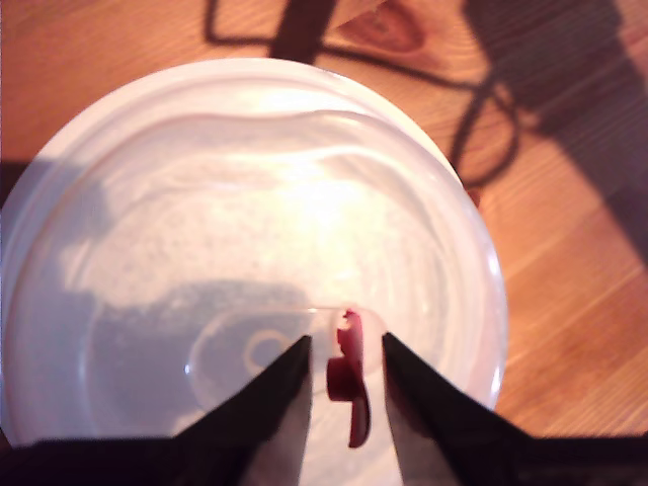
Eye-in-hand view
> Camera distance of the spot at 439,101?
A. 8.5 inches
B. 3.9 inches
A
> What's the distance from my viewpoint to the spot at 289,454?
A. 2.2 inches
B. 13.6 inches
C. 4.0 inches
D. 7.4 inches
C
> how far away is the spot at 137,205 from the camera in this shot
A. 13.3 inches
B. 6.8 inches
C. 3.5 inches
B
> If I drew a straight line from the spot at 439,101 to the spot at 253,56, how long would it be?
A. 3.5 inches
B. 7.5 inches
A
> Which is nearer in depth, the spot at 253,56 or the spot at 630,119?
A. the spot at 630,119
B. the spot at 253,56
B
